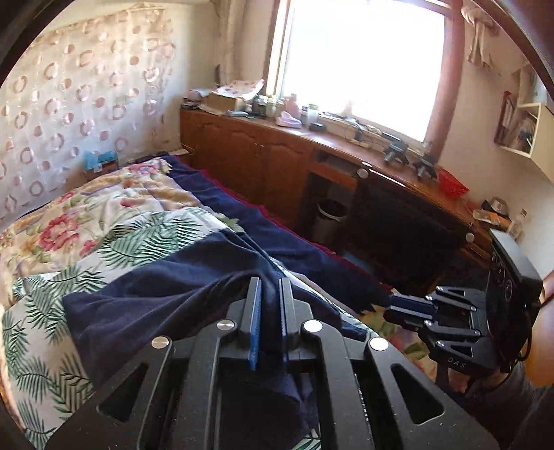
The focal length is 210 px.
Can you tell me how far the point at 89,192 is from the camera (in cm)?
82.3

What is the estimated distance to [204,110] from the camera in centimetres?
154.2

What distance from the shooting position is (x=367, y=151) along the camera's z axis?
3.802ft

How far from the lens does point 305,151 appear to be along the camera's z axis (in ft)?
3.825

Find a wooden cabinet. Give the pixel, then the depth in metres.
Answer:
(270,156), 1.331 metres

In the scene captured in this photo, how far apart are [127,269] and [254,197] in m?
1.349

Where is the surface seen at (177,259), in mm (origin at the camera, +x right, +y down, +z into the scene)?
(-143, 39, 303)

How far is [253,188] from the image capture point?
1.558m

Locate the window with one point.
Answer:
(364, 59)

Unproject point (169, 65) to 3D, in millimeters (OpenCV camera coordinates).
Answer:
(-916, -1504, 1305)

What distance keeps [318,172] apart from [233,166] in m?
0.710

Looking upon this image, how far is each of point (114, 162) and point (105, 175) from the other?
523mm

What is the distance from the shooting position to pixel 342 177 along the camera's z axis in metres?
1.099

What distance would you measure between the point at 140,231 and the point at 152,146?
5.816ft

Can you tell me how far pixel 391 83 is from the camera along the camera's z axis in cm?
102.0

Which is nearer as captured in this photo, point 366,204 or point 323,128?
point 366,204

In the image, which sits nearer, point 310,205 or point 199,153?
point 310,205

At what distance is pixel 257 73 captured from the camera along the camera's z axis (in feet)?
4.801

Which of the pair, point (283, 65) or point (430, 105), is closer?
point (430, 105)
